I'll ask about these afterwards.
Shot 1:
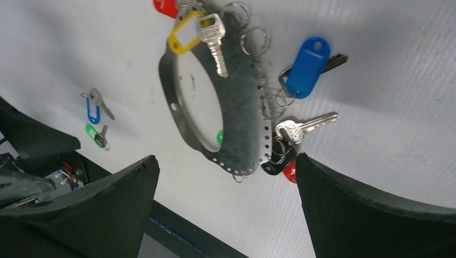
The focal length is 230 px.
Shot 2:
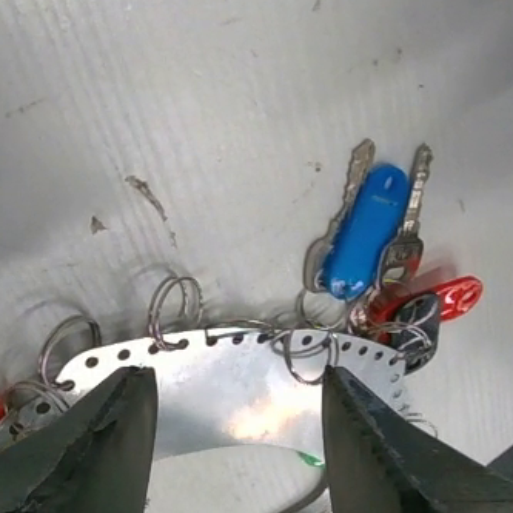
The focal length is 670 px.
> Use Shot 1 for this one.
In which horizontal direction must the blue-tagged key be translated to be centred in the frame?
left
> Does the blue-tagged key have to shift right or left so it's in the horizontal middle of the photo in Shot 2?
left
